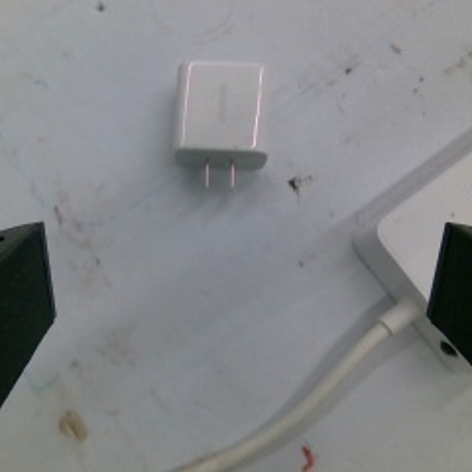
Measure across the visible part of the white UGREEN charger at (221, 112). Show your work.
Actual size ≈ 5.2 cm
Endpoints: (221, 63), (221, 166)
Size in the image = 166 - 63 = 103 px
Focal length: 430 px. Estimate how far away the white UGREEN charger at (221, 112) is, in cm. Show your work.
Distance = focal length × actual size / size in the image = 430 × 5.2 / 103 = 21.7 cm
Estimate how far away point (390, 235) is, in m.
0.194
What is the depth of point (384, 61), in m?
0.244
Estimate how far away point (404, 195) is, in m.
0.228
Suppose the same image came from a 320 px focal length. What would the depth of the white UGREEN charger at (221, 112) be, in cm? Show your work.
Distance = focal length × actual size / size in the image = 320 × 5.2 / 103 = 16.2 cm
